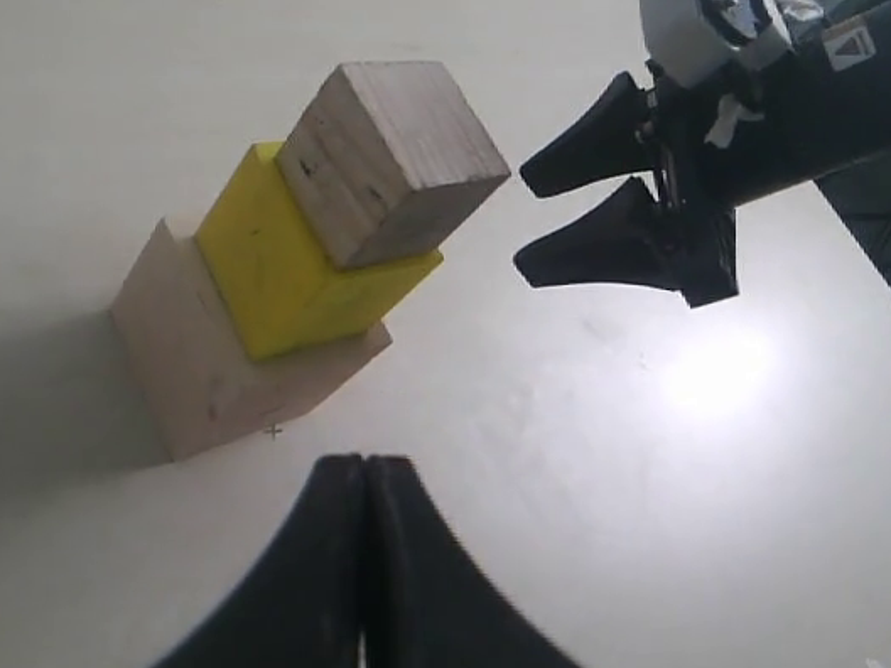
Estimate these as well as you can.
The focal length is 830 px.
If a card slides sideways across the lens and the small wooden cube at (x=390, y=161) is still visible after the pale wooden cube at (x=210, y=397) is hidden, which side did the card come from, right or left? Left
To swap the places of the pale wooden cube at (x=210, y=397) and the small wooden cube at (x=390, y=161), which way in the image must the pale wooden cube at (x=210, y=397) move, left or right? Right
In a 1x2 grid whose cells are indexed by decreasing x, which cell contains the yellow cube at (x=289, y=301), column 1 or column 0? Column 1
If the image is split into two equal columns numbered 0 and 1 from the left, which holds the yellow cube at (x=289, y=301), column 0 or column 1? Column 0
